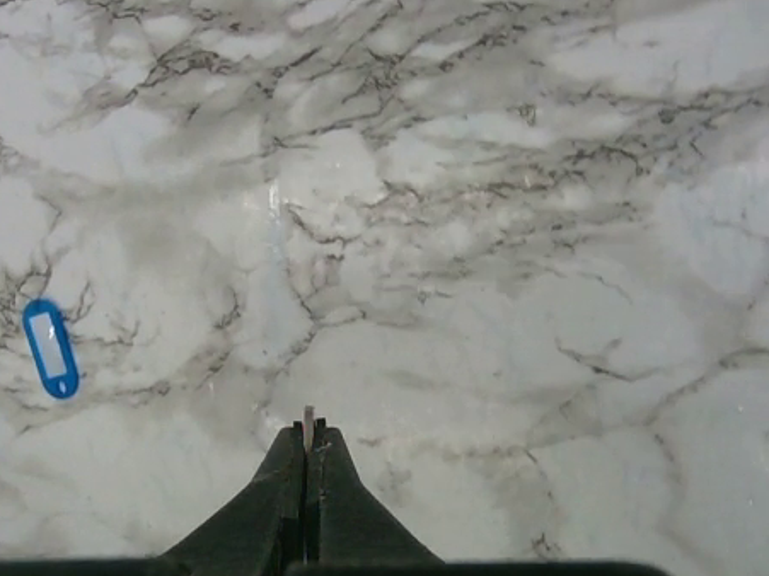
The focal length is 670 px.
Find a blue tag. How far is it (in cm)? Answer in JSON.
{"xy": [41, 319], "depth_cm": 31.5}
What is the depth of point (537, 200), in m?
0.223
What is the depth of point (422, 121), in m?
0.233
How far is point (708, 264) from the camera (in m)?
0.206
